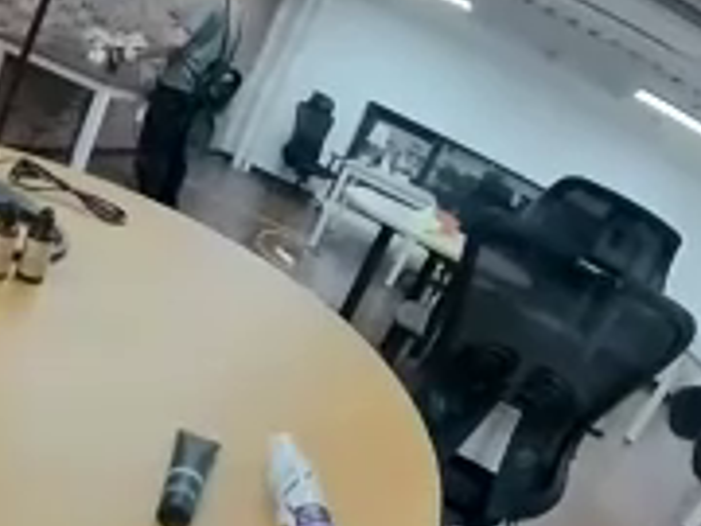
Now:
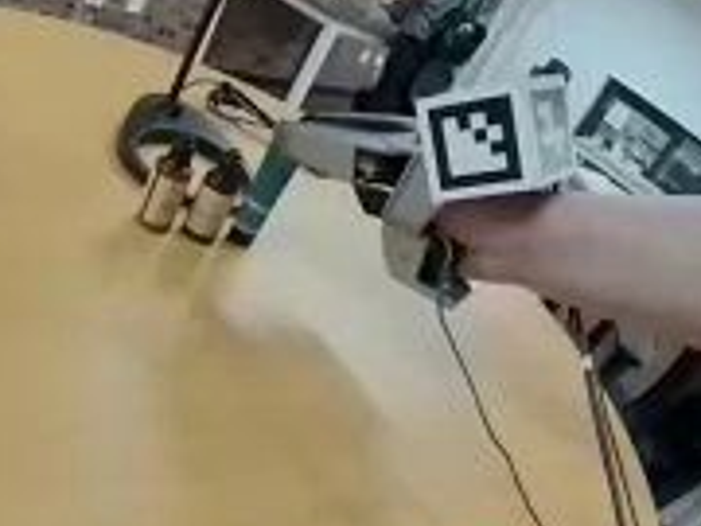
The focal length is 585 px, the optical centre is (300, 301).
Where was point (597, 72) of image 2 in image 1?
[357, 97]
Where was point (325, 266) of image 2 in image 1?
[142, 297]
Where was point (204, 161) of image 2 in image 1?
[24, 222]
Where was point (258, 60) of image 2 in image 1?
[36, 131]
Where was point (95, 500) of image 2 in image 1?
[5, 446]
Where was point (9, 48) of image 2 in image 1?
out of view
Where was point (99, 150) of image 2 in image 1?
out of view
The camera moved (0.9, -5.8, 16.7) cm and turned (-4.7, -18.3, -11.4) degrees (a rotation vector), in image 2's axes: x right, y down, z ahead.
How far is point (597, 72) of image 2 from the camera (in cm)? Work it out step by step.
Same point in image 1: (357, 97)
Lens distortion: too large to triangulate
Depth: about 497.3 cm
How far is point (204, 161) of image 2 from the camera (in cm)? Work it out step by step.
Same point in image 1: (24, 222)
Lens distortion: too large to triangulate
Depth: about 61.3 cm
